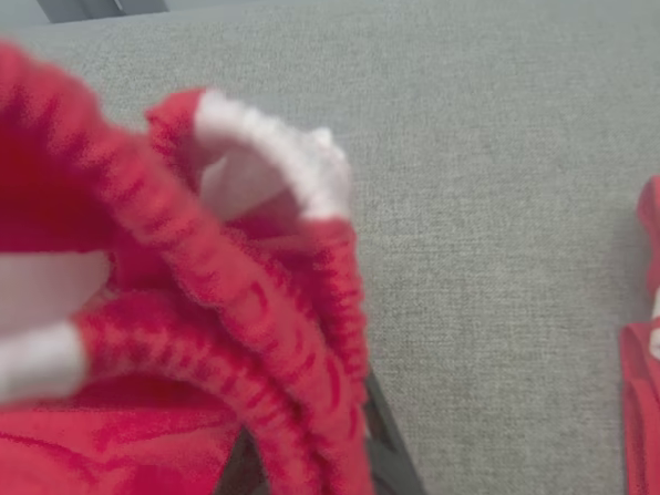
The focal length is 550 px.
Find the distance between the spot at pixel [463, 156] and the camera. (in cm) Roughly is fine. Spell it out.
Eighteen centimetres.
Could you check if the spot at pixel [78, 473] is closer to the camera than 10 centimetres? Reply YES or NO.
NO.
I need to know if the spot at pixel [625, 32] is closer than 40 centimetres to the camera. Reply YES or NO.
YES.
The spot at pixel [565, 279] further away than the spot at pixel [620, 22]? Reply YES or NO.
NO.
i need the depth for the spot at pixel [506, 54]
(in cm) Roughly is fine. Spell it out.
Twenty-one centimetres.
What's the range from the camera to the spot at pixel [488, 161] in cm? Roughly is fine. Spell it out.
Eighteen centimetres.
